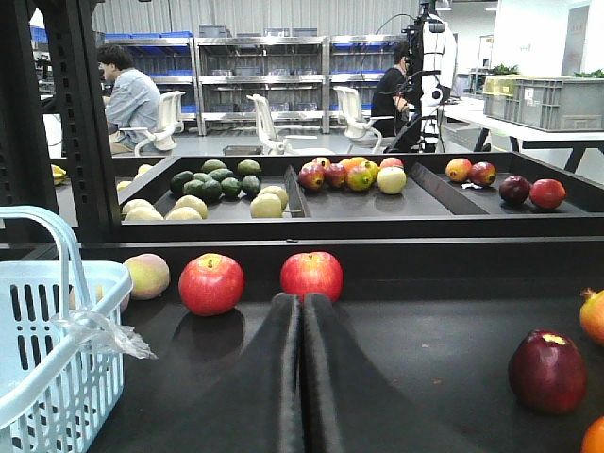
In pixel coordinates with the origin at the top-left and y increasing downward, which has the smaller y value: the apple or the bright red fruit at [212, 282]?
The bright red fruit.

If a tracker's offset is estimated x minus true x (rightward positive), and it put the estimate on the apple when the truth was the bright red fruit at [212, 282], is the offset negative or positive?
Positive.

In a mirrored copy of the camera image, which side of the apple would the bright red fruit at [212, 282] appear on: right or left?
Right.

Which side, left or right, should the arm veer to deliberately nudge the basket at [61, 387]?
Left.

